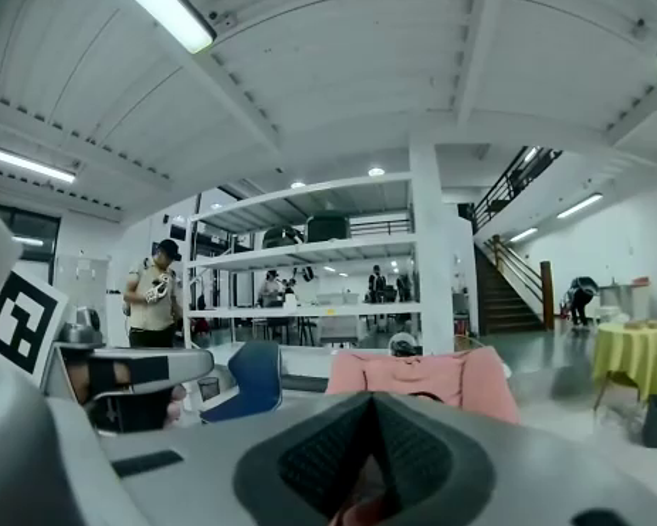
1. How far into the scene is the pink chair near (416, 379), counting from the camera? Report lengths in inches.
roughly 25.4 inches
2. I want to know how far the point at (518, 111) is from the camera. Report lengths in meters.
roughly 1.394 meters
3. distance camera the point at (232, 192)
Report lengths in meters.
roughly 6.368 meters
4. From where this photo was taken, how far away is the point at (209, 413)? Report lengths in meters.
roughly 1.088 meters
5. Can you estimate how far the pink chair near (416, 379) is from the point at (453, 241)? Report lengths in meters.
roughly 3.439 meters
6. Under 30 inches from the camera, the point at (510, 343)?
no
